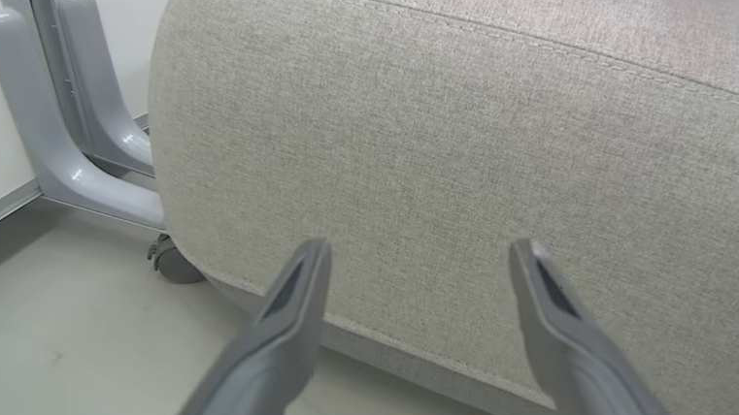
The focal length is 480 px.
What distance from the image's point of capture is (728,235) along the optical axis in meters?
0.197

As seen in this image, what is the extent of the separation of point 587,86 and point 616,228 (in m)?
0.069

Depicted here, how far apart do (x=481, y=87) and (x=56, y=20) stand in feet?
1.502

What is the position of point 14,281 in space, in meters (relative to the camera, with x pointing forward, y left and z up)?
(0.509, 0.352, -0.074)

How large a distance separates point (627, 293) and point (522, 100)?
0.371 feet

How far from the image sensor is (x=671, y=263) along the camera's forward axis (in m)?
0.212

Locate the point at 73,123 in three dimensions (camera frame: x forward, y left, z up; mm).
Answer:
(545, 312, 89)

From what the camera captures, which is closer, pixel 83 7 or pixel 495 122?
pixel 495 122

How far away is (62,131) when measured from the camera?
52.0cm

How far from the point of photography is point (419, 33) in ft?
0.780

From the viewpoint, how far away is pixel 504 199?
237 mm

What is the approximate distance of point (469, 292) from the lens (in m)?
0.273

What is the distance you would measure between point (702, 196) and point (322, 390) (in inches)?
13.62

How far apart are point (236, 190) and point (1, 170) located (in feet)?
0.993

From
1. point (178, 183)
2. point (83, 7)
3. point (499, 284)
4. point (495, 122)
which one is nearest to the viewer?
point (495, 122)

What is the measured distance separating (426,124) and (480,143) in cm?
2.9

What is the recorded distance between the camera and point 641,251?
0.216 metres

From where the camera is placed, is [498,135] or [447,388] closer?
[498,135]

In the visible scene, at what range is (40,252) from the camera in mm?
543

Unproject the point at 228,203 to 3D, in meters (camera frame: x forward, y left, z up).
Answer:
(0.327, 0.091, 0.003)

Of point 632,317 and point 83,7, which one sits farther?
point 83,7

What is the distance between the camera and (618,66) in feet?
0.682

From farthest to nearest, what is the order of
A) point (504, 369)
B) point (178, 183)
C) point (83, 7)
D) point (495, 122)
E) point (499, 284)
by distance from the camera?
point (83, 7) → point (178, 183) → point (504, 369) → point (499, 284) → point (495, 122)
